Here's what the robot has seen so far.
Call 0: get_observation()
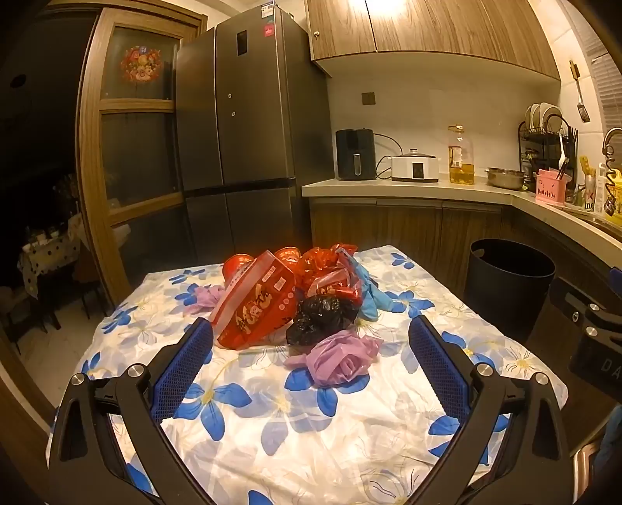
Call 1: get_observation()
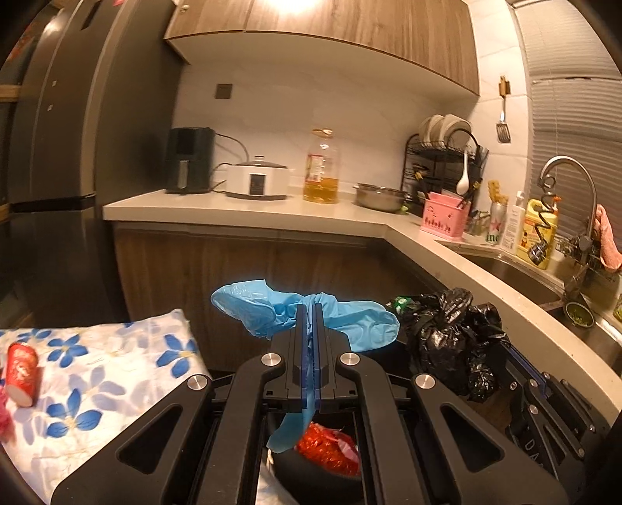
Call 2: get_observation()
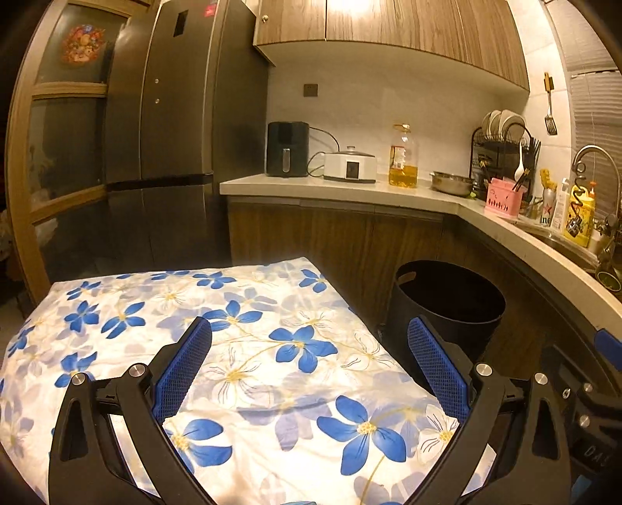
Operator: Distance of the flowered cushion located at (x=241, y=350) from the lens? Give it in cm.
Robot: 30.7
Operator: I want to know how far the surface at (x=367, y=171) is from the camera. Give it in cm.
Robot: 106.9
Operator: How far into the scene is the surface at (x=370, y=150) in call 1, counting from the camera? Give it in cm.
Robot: 119.1
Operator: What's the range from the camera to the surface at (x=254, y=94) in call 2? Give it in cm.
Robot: 105.9
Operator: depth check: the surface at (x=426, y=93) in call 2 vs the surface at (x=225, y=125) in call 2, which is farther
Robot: surface at (x=426, y=93) in call 2
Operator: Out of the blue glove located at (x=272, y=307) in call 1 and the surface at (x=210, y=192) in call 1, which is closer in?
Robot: blue glove located at (x=272, y=307) in call 1
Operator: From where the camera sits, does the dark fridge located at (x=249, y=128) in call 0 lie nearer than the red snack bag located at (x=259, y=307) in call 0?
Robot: No
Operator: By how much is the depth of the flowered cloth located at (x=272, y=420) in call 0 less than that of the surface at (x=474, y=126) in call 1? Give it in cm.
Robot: 67.5
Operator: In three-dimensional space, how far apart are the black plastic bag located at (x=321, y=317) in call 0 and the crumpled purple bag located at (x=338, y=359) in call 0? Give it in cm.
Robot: 6.0
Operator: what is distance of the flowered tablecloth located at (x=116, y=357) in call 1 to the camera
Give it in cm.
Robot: 27.1
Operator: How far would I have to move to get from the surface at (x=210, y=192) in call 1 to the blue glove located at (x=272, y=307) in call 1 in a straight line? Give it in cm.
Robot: 106.3
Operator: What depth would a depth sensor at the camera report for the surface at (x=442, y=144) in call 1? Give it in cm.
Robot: 87.3
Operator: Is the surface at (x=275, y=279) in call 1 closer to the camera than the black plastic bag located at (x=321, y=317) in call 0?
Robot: No
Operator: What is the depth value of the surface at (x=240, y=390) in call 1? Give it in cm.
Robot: 6.2
